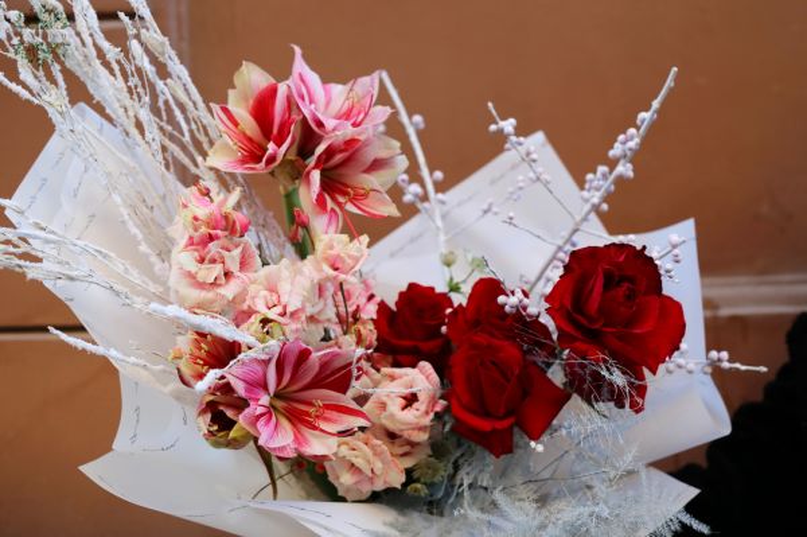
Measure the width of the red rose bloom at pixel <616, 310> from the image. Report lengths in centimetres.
I'd estimate 11.2 cm.
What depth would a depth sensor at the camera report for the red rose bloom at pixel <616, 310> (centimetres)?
Depth: 101.6 cm.
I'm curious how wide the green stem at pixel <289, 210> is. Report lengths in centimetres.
It's about 1.7 cm across.
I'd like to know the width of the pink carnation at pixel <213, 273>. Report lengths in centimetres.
roughly 7.3 cm
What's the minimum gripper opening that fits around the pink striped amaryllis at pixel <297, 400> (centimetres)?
I'd put it at 11.7 cm.
